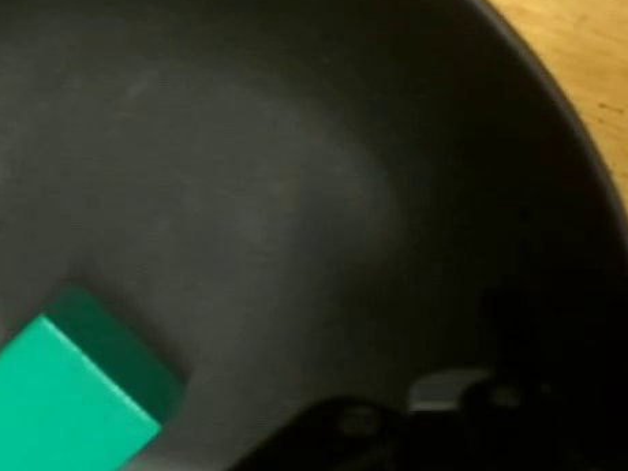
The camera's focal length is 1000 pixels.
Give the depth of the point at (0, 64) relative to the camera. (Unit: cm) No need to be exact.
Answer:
18 cm
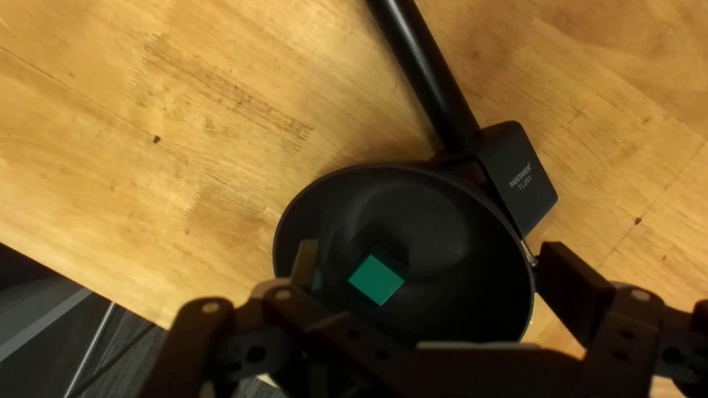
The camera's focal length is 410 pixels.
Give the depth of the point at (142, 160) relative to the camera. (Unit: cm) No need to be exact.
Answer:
32 cm
